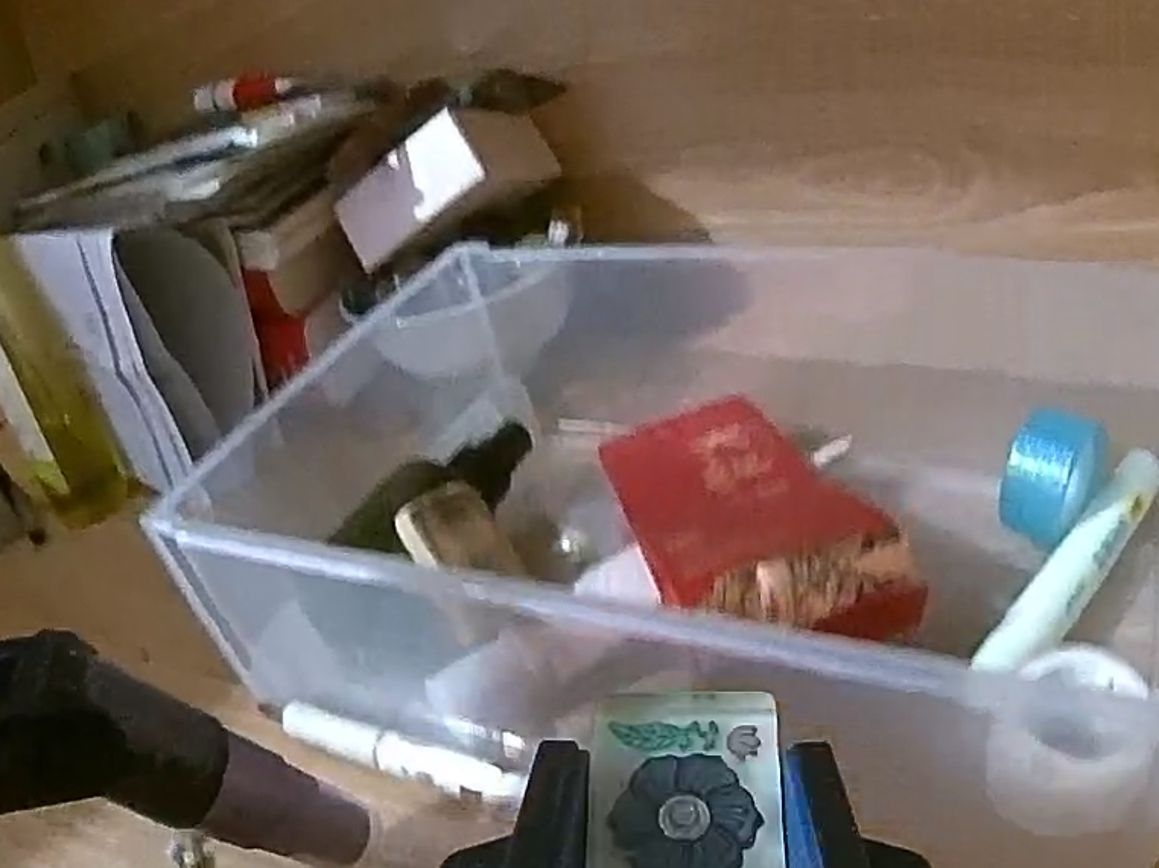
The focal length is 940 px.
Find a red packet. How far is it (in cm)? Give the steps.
Position in the image: (746, 531)
Opposite edges: (656, 582), (855, 494)
Span in the image = √((855 − 656)² + (582 − 494)²) = 218 px
Real span ≈ 5.8 cm
Distance = focal length × real span ÷ span in the image = 940 × 5.8 ÷ 218 = 25.0 cm
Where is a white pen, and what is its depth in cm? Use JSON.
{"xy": [1083, 558], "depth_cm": 23.7}
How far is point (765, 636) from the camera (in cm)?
16.0
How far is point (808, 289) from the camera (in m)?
0.28
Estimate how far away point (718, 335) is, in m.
0.31
